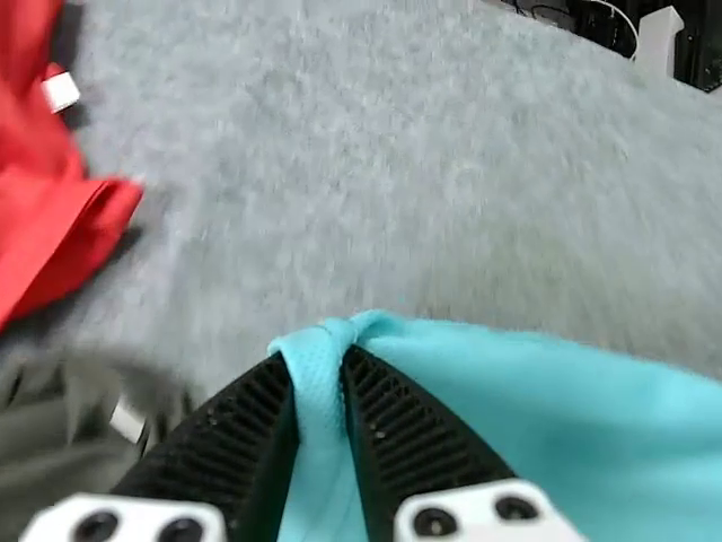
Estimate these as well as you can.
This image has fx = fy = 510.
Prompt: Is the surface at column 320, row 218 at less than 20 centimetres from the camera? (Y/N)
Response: N

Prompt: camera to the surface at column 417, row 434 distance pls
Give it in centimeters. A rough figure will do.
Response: approx. 10 centimetres

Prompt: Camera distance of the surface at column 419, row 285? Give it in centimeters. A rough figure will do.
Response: approx. 27 centimetres

